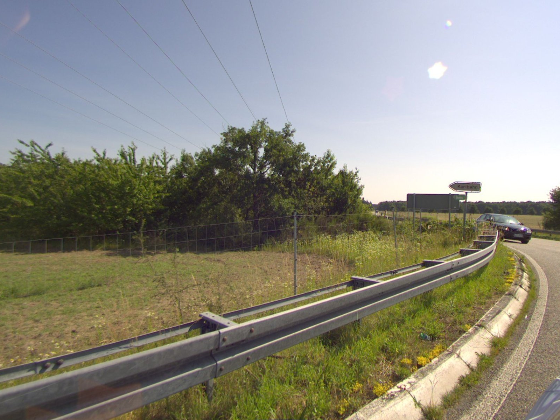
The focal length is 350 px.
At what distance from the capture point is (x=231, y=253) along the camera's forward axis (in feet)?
56.0

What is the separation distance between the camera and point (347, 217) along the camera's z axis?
22.2 m

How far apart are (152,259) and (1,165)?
13367 mm

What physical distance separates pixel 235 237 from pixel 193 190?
17.5 feet

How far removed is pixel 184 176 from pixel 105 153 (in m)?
6.08

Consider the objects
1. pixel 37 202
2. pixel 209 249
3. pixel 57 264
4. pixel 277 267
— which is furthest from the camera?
pixel 37 202

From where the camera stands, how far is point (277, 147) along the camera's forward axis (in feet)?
67.1

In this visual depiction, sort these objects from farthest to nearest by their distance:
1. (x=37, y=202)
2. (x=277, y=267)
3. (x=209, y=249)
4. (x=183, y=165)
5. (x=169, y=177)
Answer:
(x=169, y=177) > (x=183, y=165) > (x=37, y=202) > (x=209, y=249) > (x=277, y=267)

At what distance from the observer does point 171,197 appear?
925 inches

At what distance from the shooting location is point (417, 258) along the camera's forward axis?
9486 millimetres

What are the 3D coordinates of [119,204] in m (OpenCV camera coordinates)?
(-9.04, -0.29, 19.82)

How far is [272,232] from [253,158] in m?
4.63

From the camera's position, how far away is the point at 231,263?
14.1 meters

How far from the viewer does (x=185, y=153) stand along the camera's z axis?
24.6 m

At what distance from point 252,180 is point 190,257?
6.15 meters

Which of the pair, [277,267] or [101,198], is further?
[101,198]

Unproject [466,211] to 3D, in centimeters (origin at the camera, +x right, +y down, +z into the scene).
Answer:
(828, 7, 1524)

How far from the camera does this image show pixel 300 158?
20276mm

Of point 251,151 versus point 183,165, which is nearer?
point 251,151

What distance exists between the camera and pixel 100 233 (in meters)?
22.4

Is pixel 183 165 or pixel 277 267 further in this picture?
pixel 183 165

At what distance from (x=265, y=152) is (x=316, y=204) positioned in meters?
4.37

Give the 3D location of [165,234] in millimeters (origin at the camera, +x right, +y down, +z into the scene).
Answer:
(-7105, 1458, 21792)
